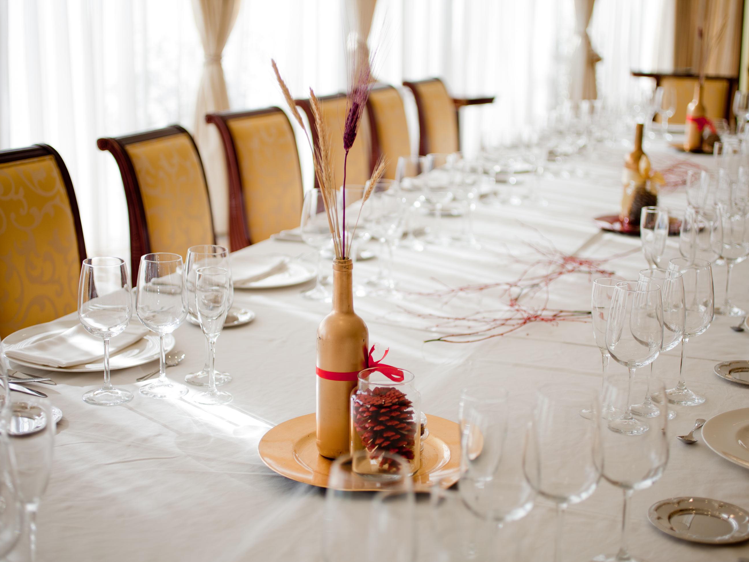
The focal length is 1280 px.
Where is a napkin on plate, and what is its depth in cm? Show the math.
Pixel: (74, 346)
Edge pixels: (9, 356), (148, 331)
Size in pixels = √((148 - 9)² + (356 - 331)²) = 141 px
Real size ≈ 23.7 cm
Distance from the camera = focal length × real size / size in pixels = 1280 × 23.7 / 141 = 215.1 cm
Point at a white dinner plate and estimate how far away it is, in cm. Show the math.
Pixel: (115, 357)
Edge pixels: (5, 340), (169, 350)
Size in pixels = √((169 - 5)² + (350 - 340)²) = 164 px
Real size ≈ 27.9 cm
Distance from the camera = focal length × real size / size in pixels = 1280 × 27.9 / 164 = 217.8 cm
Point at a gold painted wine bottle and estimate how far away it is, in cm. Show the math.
Pixel: (335, 361)
Edge pixels: (330, 457), (347, 259)
Size in pixels = √((347 - 330)² + (457 - 259)²) = 199 px
Real size ≈ 27.2 cm
Distance from the camera = focal length × real size / size in pixels = 1280 × 27.2 / 199 = 175.0 cm
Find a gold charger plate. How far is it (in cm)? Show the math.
Pixel: (316, 468)
Edge pixels: (259, 450), (457, 457)
Size in pixels = √((457 - 259)² + (457 - 450)²) = 198 px
Real size ≈ 27.8 cm
Distance from the camera = focal length × real size / size in pixels = 1280 × 27.8 / 198 = 179.7 cm
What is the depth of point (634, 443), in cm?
152.8
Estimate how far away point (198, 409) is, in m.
1.971
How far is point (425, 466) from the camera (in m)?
1.767
